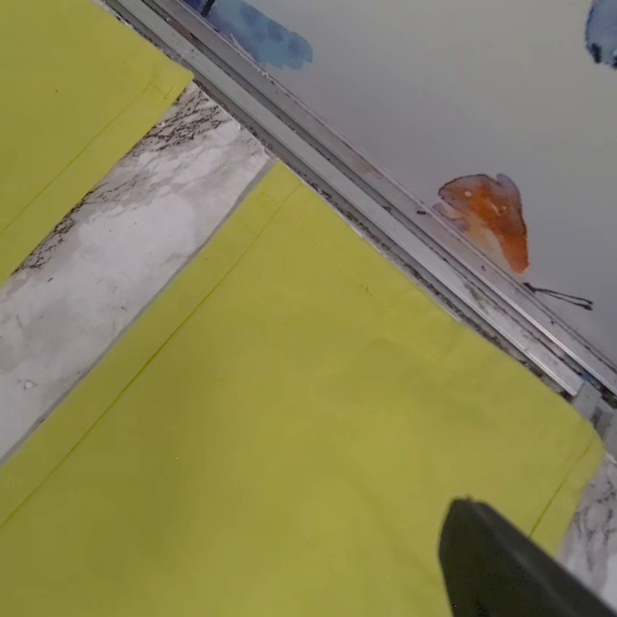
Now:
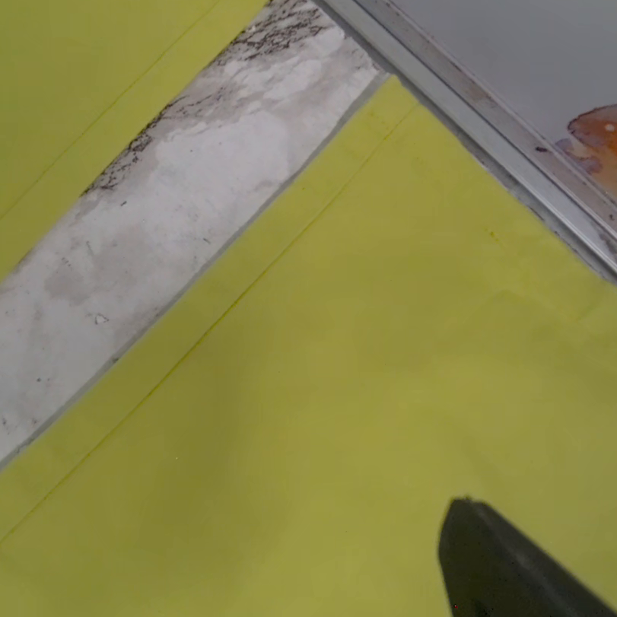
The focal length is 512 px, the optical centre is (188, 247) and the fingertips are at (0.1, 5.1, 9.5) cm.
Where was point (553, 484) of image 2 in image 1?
[428, 500]
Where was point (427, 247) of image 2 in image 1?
[314, 304]
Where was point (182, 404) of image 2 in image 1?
[104, 455]
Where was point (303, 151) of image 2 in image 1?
[207, 227]
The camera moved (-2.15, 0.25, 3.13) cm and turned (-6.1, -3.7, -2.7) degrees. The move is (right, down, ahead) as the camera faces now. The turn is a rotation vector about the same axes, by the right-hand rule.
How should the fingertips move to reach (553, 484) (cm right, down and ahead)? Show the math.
Same point in image 1: (428, 500)
Lens distortion: small
Corrected for the turn = (428, 500) rotated by (6.1, 3.7, 2.7) degrees = (446, 453)
Parallax in x = 446 - 553 = -107 px
Pixels from centre = 446 - 188 = 258 px
Depth = (focal length * move right - pixels from centre * move ahead) / parallax = (512 * (-2.15) - 258 * 3.13) / (-107) = (-1100.8 - 807.54) / (-107) = -1908.34 / (-107) = 17.8 cm
Right of the camera ≈ 12.7 cm
Down from the camera ≈ 7.7 cm
Offset = (right, down, depth) - fingertips = (12.7, 7.7, 17.8) - (0.1, 5.1, 9.5) = (12.6, 2.6, 8.3) cm
Between the fingers? no
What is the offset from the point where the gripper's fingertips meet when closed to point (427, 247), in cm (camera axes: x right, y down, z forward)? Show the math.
Same point in image 1: (314, 304)
Lens distortion: small
Corrected for the turn = (314, 304) rotated by (6.1, 3.7, 2.7) degrees = (347, 256)
Parallax in x = 347 - 427 = -80 px
Pixels from centre = 347 - 188 = 159 px
Depth = (focal length * move right - pixels from centre * move ahead) / parallax = (512 * (-2.15) - 159 * 3.13) / (-80) = (-1100.8 - 497.67) / (-80) = -1598.47 / (-80) = 20.0 cm
Right of the camera = (x - centre x) * depth / focal length = (427 - 188) * 20.0 / 512 = 9.3 cm
Down from the camera = (y - centre y) * depth / focal length = (247 - 247) * 20.0 / 512 = 0.0 cm
Offset = (right, down, depth) - fingertips = (9.3, 0.0, 20.0) - (0.1, 5.1, 9.5) = (9.2, -5.1, 10.5) cm
Between the fingers? no
